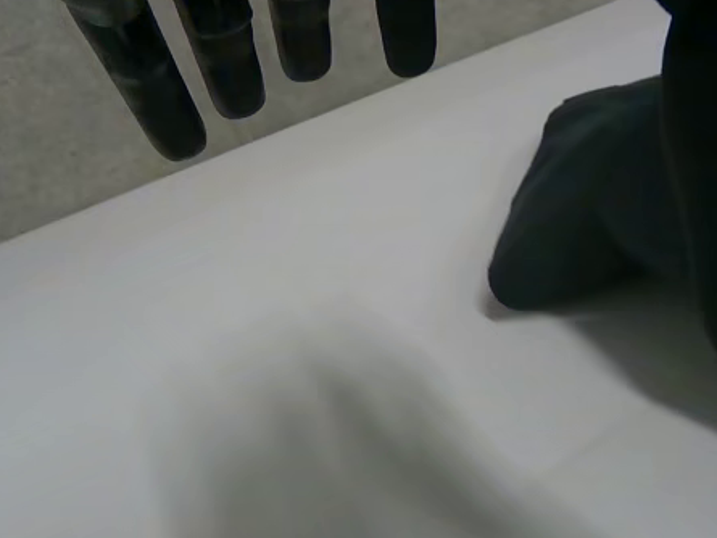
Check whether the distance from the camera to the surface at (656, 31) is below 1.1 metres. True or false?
True
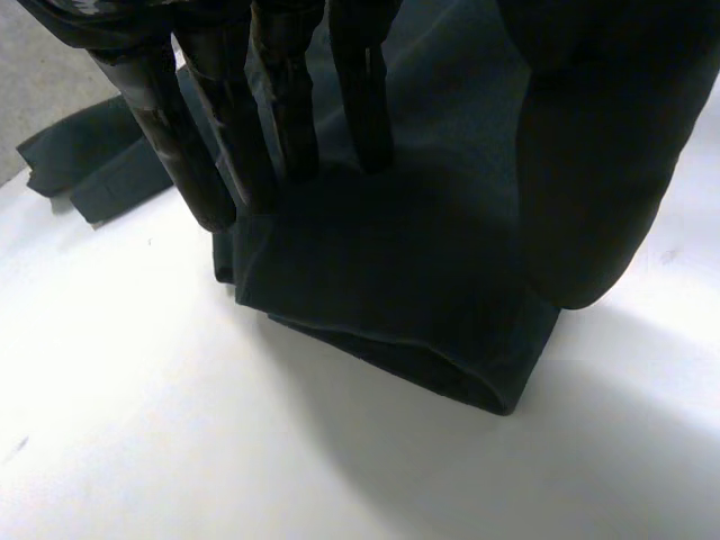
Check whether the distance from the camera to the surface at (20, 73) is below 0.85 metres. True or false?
True
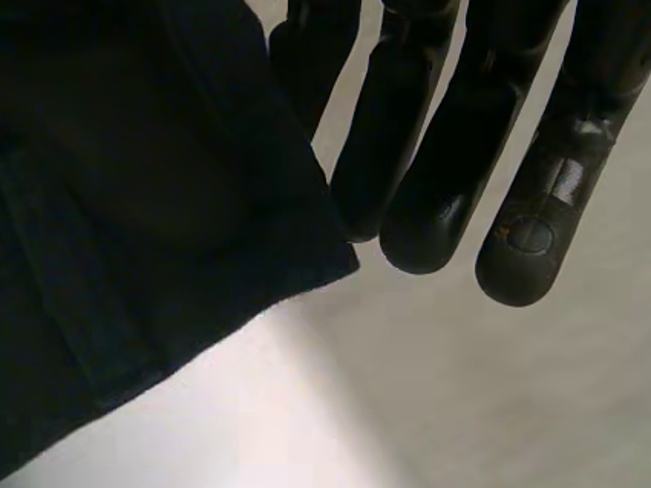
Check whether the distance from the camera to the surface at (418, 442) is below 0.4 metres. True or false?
False
